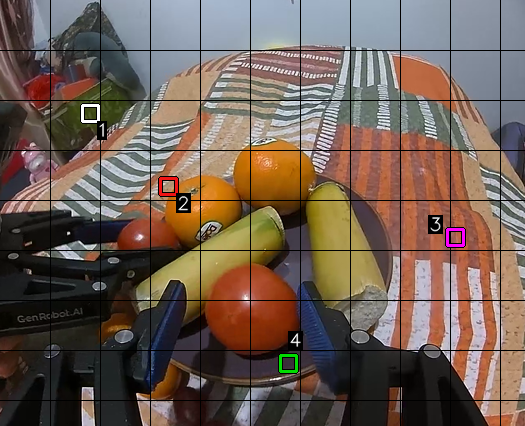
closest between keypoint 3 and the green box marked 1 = keypoint 3
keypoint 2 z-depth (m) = 0.272
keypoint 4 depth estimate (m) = 0.118
